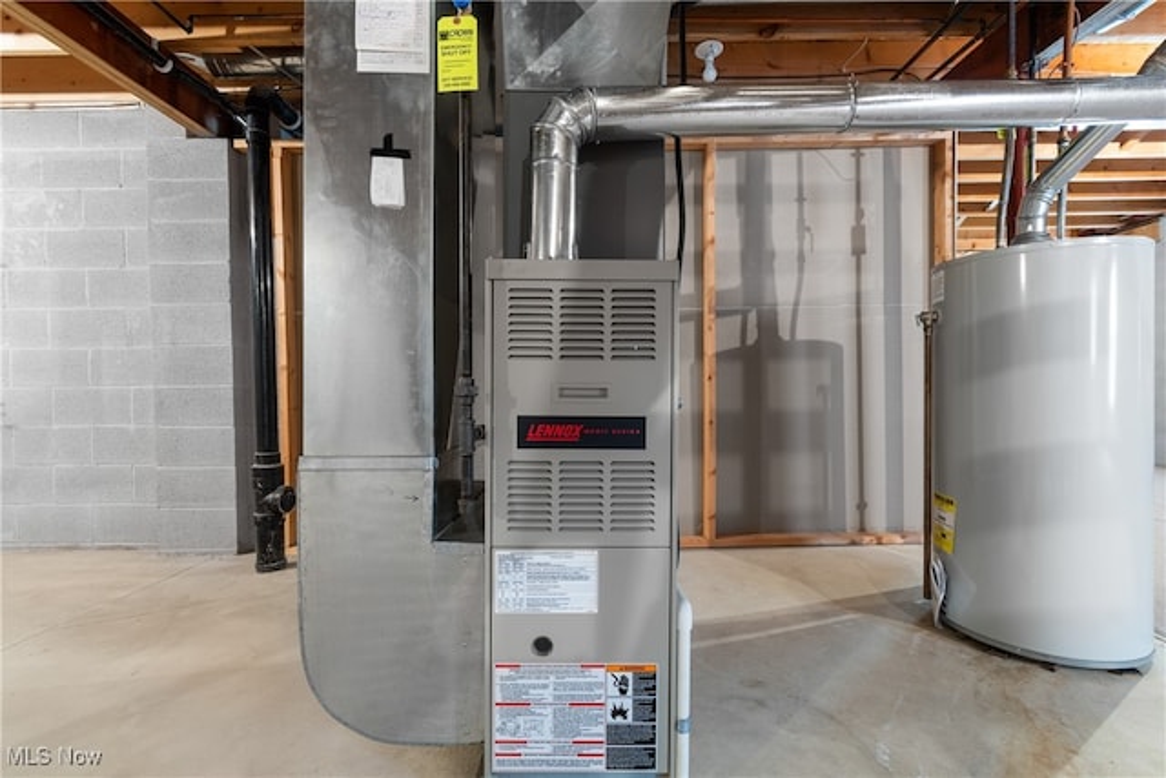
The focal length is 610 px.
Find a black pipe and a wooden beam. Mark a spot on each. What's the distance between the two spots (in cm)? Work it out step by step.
Black pipe: pixel (265, 336), depth: about 284.8 cm
Wooden beam: pixel (711, 341), depth: about 291.7 cm
Difference in the image plane: about 208.8 cm
Depth difference = 291.7 - 284.8 = 6.9 cm
Straight-line distance = sqrt(difference in the image plane^2 + depth difference^2) = sqrt(208.8^2 + 6.9^2) = 208.9 cm
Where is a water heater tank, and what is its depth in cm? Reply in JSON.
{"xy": [1048, 449], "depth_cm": 196.9}
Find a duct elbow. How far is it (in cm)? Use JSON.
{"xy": [558, 172], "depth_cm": 146.2}
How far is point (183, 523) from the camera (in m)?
2.937
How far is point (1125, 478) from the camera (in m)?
1.928
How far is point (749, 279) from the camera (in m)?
2.986
